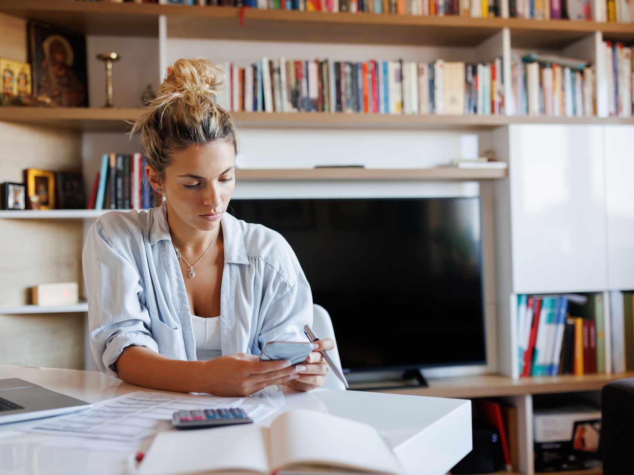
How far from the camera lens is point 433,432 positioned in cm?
86

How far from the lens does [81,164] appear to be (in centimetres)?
270

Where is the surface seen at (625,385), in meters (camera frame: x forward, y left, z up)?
(1.81, -0.88, -0.42)

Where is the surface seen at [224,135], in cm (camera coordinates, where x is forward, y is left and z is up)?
(143, 21, 23)

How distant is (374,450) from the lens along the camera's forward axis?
70cm

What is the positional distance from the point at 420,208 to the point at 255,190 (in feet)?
2.33

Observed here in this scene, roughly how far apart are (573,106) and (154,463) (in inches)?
103

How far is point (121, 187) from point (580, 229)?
6.28 feet

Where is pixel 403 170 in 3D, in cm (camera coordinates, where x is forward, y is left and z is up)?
(263, -36, 28)

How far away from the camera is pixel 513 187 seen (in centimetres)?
268

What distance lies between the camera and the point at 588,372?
9.05 ft

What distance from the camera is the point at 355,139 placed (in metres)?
2.83

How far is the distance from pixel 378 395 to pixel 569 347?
6.52ft

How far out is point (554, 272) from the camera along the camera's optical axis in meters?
2.68

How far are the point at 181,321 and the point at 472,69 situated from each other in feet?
6.21

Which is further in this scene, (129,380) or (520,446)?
(520,446)

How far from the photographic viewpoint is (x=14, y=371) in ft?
4.25

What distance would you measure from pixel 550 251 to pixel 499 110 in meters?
0.64

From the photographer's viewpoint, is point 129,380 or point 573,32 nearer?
point 129,380

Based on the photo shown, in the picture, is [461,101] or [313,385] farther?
[461,101]

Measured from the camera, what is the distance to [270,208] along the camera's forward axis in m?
2.62
